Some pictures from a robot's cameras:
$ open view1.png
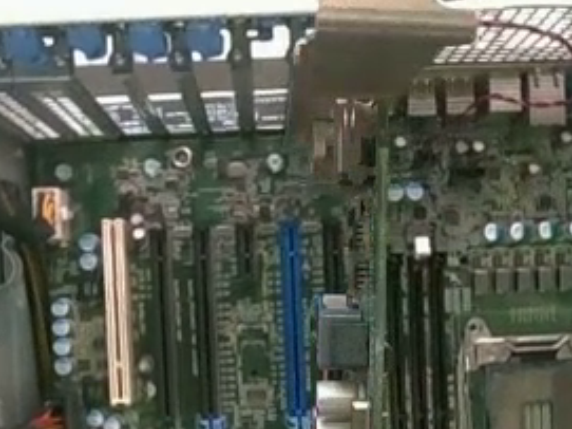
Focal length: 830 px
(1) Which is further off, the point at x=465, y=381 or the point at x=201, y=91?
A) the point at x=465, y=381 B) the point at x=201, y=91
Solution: A
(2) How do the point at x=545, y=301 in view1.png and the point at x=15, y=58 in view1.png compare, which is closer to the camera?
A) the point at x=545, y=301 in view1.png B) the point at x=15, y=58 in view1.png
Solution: B
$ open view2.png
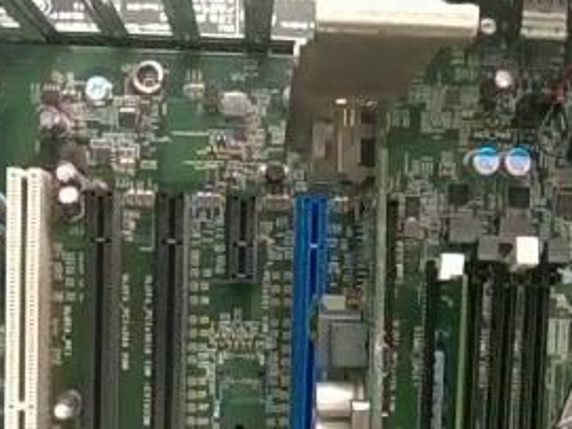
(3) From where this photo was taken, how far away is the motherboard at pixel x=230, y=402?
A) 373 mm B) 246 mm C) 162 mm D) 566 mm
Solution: B
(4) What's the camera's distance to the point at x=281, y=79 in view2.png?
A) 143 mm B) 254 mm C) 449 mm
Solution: B
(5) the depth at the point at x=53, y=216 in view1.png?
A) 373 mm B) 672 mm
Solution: A
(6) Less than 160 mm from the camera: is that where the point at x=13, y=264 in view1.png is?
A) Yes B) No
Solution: B
